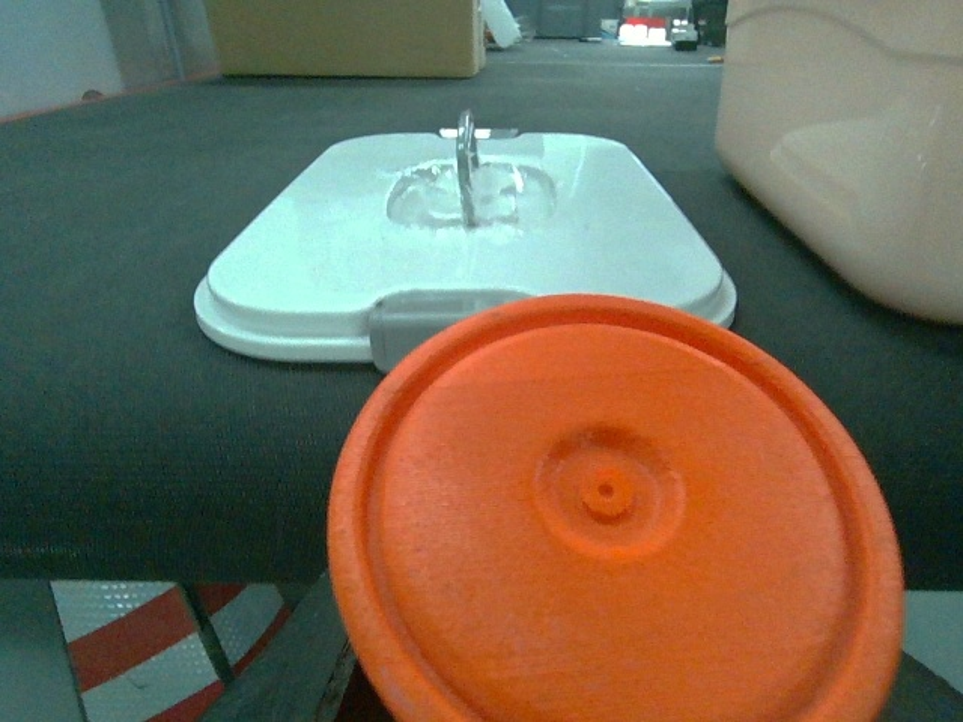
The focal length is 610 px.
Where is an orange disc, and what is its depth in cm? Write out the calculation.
Pixel: (599, 515)
Opposite edges: (330, 509), (885, 509)
Size in the image = 885 - 330 = 555 px
Actual size ≈ 5.7 cm
Distance from the camera = focal length × actual size / size in the image = 610 × 5.7 / 555 = 6.3 cm
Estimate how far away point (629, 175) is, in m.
0.40
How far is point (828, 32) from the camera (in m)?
0.26
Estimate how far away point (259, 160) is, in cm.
52.6
